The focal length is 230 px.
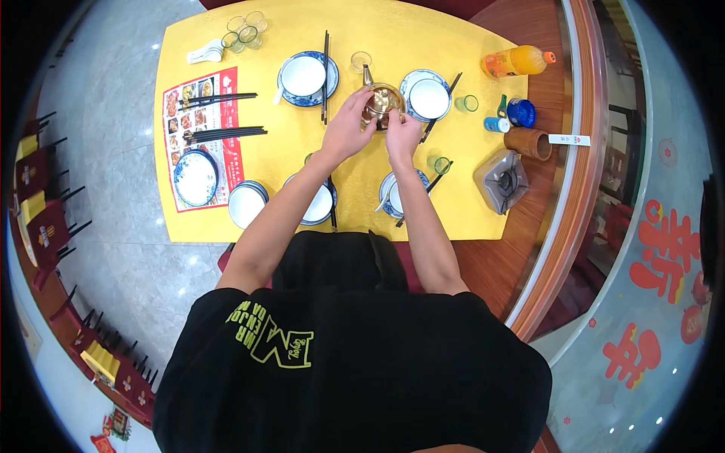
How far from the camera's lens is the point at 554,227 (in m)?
0.571

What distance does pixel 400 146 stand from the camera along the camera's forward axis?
415 millimetres

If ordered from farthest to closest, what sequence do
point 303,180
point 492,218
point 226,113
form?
point 492,218
point 226,113
point 303,180

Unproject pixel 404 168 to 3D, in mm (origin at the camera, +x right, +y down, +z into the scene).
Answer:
(75, -120, 419)

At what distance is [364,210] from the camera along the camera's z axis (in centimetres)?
70.0

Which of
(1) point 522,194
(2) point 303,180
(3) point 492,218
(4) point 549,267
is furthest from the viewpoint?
(3) point 492,218

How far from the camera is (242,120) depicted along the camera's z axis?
20.84 inches

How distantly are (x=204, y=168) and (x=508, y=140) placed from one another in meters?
0.973

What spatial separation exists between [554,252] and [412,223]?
1.798ft

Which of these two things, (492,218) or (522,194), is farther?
(492,218)

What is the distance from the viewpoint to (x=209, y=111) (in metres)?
0.493

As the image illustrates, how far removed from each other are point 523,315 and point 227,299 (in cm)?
92.6

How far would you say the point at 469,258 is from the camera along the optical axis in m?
1.094

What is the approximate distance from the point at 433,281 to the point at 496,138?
1.899ft

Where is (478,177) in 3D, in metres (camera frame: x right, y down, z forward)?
(0.390, -0.187, 0.705)

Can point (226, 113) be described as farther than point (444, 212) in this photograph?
No

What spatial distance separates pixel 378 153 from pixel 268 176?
32.4cm

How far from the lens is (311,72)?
468 millimetres

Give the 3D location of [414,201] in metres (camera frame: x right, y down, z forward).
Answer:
(0.095, -0.059, 0.424)

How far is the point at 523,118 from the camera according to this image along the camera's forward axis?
0.608m

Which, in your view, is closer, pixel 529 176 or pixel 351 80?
pixel 351 80

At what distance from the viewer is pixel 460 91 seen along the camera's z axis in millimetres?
569

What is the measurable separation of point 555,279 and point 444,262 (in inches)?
22.00
